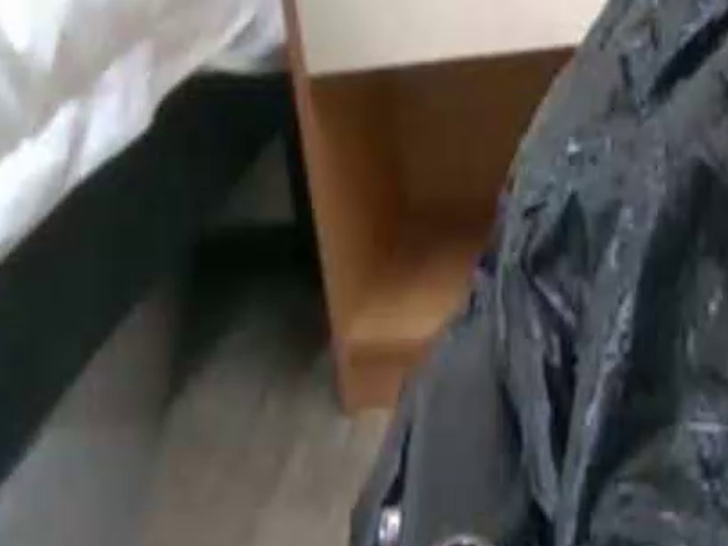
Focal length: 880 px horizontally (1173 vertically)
1. i need the depth for the spot at [181, 29]
(a) 14.6 in
(b) 79.5 in
(c) 45.2 in
(d) 25.7 in
(d) 25.7 in
2. distance the spot at [307, 352] and the spot at [316, 80]
(a) 2.5 in
(b) 5.3 in
(c) 11.3 in
(d) 1.2 in
(c) 11.3 in
3. Please report the distance between the lens and the spot at [330, 18].
(a) 31.0 in
(b) 65.5 in
(a) 31.0 in
4. I want to know how far the spot at [307, 352] is from the camera.
(a) 40.4 in
(b) 57.8 in
(a) 40.4 in
